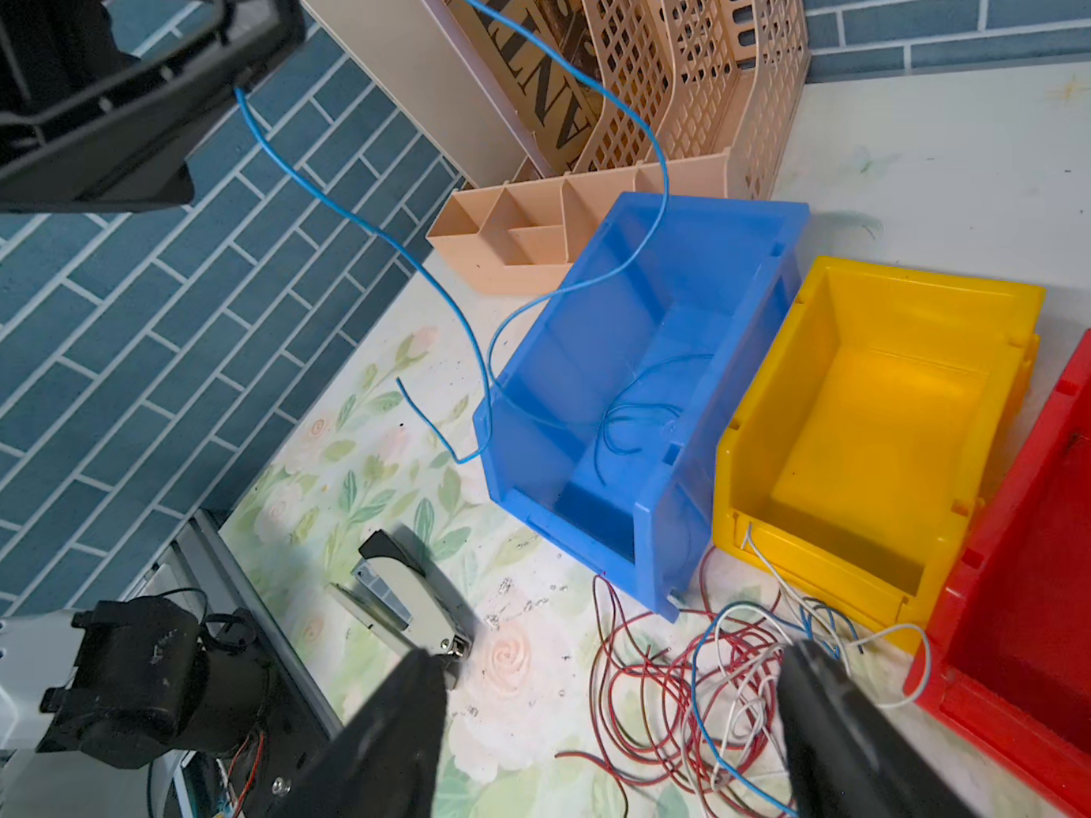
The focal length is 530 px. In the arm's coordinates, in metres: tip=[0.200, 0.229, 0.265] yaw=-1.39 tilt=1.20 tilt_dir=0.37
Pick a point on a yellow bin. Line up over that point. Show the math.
Yellow bin: pixel (886, 392)
Where the gripper would land: (816, 777)
Gap right in the image ≈ 0.093 m
Gap up in the image ≈ 0.194 m
Image right, in the arm's axes = (cos(yaw), sin(yaw)) = (cos(-1.39), sin(-1.39)) = (0.180, -0.984)
Image up, in the arm's axes = (-sin(yaw), cos(yaw)) = (0.984, 0.180)
Move = gap right × image right + gap up × image up = 0.093 × (0.180, -0.984) + 0.194 × (0.984, 0.180) = (0.208, -0.057) m
Target = tip + move = (0.200, 0.229) + (0.208, -0.057) = (0.408, 0.172) m
Distance to move = √(0.208² + (-0.057)²) = 0.216 m
Lined up before the move (within 0.02 m)? 0.216 ≥ 0.02, so no
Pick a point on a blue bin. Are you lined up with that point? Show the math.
Blue bin: pixel (628, 372)
Where the gripper would land: (816, 777)
Gap right in the image ≈ -0.090 m
Gap up in the image ≈ 0.265 m
Image right, in the arm's axes = (cos(yaw), sin(yaw)) = (cos(-1.39), sin(-1.39)) = (0.180, -0.984)
Image up, in the arm's axes = (-sin(yaw), cos(yaw)) = (0.984, 0.180)
Move = gap right × image right + gap up × image up = -0.090 × (0.180, -0.984) + 0.265 × (0.984, 0.180) = (0.245, 0.136) m
Target = tip + move = (0.200, 0.229) + (0.245, 0.136) = (0.445, 0.365) m
Distance to move = √(0.245² + 0.136²) = 0.280 m
Lined up (within 0.02 m)? 0.280 ≥ 0.02, so no
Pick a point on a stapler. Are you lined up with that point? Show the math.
Stapler: pixel (408, 618)
Where the gripper would land: (816, 777)
Gap right in the image ≈ -0.273 m
Gap up in the image ≈ 0.095 m
Image right, in the arm's axes = (cos(yaw), sin(yaw)) = (cos(-1.39), sin(-1.39)) = (0.180, -0.984)
Image up, in the arm's axes = (-sin(yaw), cos(yaw)) = (0.984, 0.180)
Move = gap right × image right + gap up × image up = -0.273 × (0.180, -0.984) + 0.095 × (0.984, 0.180) = (0.044, 0.286) m
Target = tip + move = (0.200, 0.229) + (0.044, 0.286) = (0.244, 0.515) m
Distance to move = √(0.044² + 0.286²) = 0.289 m
Lined up (within 0.02 m)? 0.289 ≥ 0.02, so no
